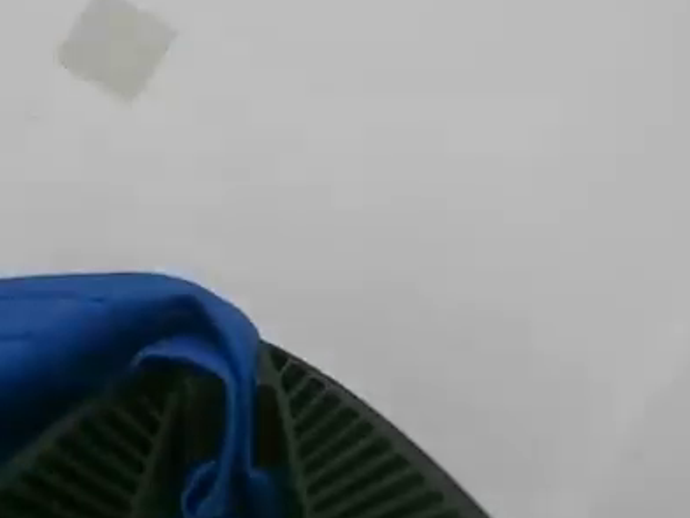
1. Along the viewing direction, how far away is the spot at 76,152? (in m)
Its depth is about 0.535 metres.
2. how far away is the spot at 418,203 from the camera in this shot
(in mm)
611 millimetres or so.
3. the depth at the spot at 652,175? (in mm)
657 millimetres or so.
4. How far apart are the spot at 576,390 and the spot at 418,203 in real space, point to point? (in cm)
Straight line: 22.5 centimetres.
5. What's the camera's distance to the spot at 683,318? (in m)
The spot at 683,318 sits about 0.703 metres away.
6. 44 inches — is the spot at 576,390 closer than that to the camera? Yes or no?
Yes
